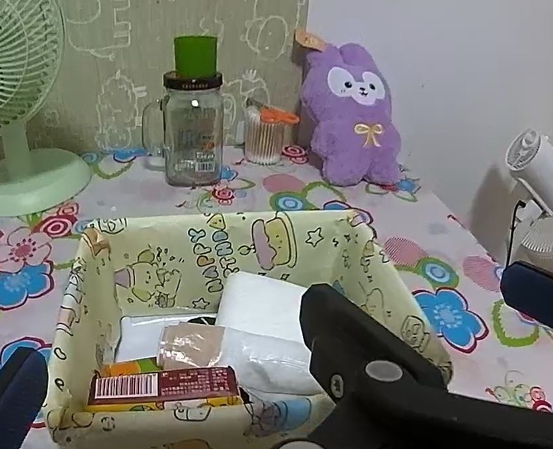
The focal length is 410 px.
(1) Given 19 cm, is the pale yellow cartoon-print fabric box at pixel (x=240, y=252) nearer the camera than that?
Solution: no
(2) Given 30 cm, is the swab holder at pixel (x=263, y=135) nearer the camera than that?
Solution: no
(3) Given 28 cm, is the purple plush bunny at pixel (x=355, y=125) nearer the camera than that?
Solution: no
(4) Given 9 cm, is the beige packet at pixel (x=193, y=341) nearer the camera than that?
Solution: no
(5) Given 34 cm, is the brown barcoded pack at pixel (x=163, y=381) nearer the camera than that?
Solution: yes
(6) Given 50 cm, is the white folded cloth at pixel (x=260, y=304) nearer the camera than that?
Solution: yes
